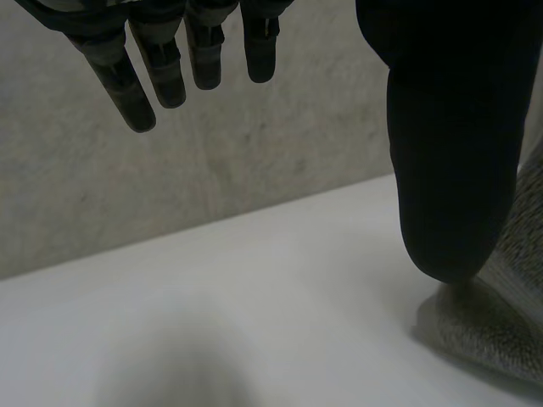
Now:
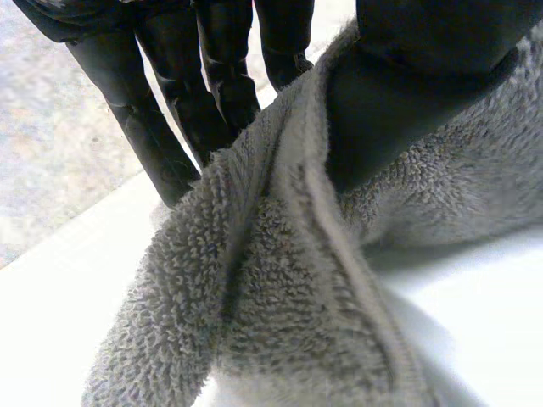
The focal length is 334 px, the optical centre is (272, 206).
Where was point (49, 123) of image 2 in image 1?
[42, 166]
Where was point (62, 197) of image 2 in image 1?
[14, 247]
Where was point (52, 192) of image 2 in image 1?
[5, 239]
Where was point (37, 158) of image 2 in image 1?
[9, 197]
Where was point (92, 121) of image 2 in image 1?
[89, 179]
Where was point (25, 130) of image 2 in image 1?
[12, 165]
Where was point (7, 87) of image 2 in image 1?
[16, 119]
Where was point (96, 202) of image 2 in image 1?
[51, 264]
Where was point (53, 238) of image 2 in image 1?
out of view
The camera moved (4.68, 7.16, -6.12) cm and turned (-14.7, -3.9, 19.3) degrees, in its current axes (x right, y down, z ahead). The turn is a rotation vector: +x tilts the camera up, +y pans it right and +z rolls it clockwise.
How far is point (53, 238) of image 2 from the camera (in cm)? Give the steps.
Same point in image 1: out of view, so can't triangulate
Depth ≈ 59.1 cm
